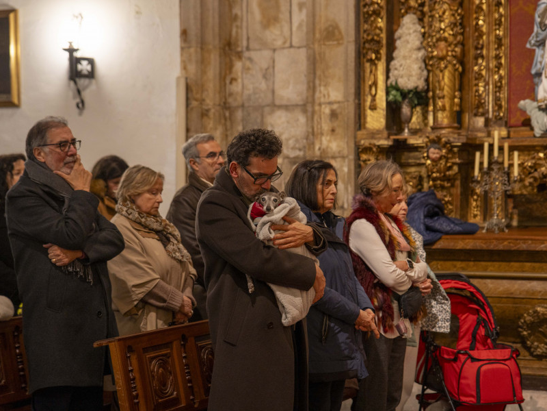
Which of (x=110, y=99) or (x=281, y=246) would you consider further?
(x=110, y=99)

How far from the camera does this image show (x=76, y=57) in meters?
7.43

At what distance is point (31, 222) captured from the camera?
10.7 feet

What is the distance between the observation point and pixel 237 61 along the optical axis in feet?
23.1

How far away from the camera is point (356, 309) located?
11.2 ft

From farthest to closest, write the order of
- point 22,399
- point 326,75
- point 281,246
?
point 326,75 → point 22,399 → point 281,246

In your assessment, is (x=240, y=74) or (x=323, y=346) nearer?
(x=323, y=346)

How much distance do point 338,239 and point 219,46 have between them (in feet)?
12.7

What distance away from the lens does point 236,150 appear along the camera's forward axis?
9.43 feet

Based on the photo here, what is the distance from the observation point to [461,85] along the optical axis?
22.0 ft

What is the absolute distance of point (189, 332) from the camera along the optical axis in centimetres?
360

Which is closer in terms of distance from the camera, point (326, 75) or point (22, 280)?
point (22, 280)

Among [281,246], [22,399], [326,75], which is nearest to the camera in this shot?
[281,246]

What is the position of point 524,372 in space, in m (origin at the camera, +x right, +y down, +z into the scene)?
(1.74, 1.16, 5.16)

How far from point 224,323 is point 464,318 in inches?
86.0

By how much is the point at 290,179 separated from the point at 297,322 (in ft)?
3.06

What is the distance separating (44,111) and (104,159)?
2830mm

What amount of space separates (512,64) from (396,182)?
3209 millimetres

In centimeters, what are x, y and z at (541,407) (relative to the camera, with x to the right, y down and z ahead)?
(174, 131, 484)

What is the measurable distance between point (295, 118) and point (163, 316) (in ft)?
11.0

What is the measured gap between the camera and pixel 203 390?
142 inches

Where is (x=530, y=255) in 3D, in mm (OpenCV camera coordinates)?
(1827, 352, 5282)

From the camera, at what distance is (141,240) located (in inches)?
153
